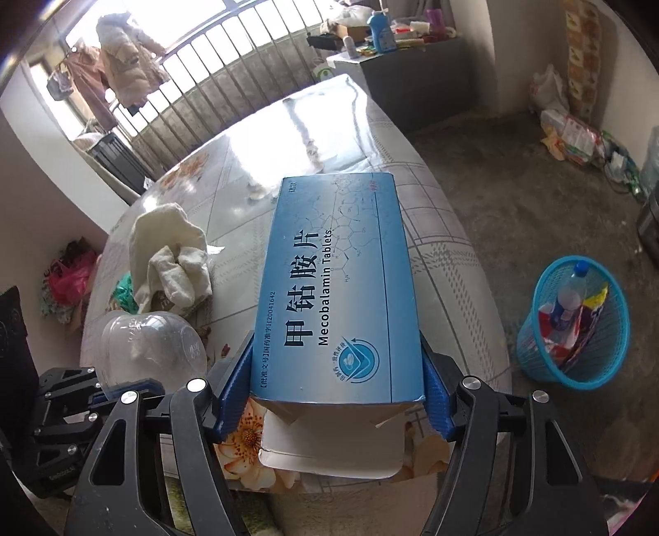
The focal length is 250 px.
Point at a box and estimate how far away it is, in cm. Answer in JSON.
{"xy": [337, 373], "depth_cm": 8.5}
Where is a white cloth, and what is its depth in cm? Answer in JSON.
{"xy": [168, 254], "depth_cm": 17.1}
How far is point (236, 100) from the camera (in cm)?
177.3
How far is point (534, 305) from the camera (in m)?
0.34
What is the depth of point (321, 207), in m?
0.12
